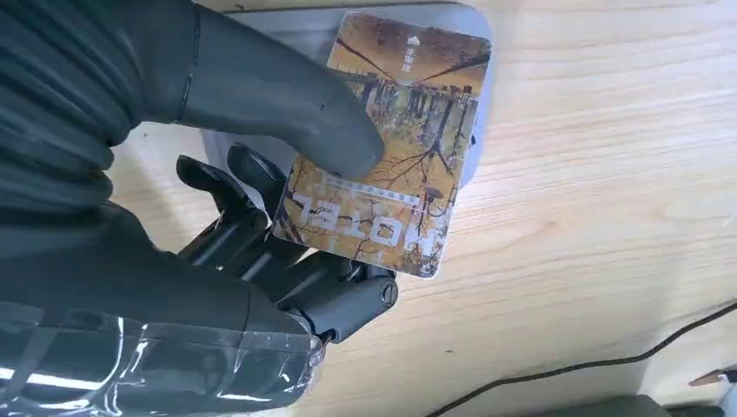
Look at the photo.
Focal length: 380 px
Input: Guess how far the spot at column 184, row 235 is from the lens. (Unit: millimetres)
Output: 216
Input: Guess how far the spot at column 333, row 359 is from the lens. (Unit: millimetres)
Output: 276
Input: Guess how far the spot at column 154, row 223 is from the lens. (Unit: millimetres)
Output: 209
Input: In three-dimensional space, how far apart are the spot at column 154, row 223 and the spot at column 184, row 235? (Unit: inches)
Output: 0.7
